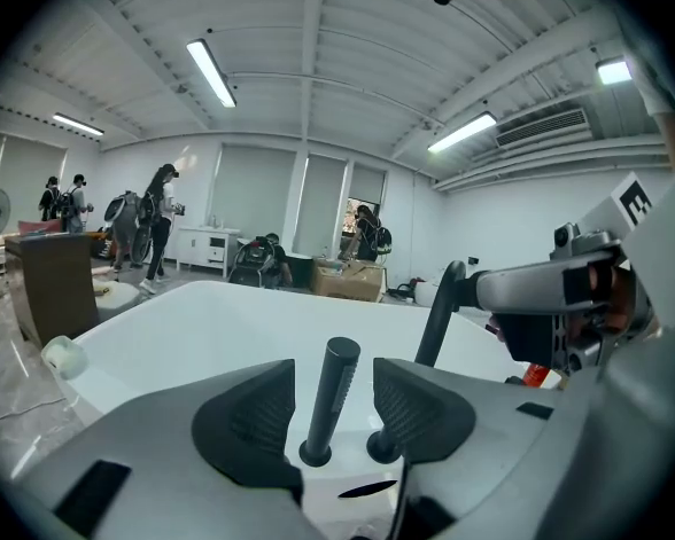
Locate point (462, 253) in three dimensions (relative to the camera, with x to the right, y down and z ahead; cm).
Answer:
(302.3, -40.5, 370.3)

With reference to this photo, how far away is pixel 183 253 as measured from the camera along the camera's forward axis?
9.535ft

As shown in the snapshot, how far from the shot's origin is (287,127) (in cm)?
325.1

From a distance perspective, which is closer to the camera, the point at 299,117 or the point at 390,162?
the point at 299,117

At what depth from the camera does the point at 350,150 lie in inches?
152.49

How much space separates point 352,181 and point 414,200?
1.752m

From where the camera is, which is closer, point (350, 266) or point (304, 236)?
point (350, 266)

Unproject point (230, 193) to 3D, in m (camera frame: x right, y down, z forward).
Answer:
(-2.515, -1.821, 3.540)

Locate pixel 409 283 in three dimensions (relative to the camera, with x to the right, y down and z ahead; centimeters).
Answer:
(195.9, 37.1, 454.3)

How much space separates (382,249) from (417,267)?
5.632 feet

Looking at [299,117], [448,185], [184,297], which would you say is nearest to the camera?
[184,297]

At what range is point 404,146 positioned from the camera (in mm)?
3098

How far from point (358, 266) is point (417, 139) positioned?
2.749 meters

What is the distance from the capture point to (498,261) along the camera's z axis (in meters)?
2.716

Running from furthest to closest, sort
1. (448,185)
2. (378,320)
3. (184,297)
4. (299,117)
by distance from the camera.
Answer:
1. (448,185)
2. (299,117)
3. (378,320)
4. (184,297)

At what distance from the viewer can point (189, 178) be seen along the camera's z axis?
3133 millimetres

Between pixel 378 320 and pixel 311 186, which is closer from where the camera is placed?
pixel 378 320

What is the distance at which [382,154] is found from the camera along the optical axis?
375.7 centimetres

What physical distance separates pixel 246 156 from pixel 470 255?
226.11 inches

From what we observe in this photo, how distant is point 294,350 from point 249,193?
4.049 m

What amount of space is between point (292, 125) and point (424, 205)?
3907 mm

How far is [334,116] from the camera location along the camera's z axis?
282.1 cm

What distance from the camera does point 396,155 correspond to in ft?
11.707
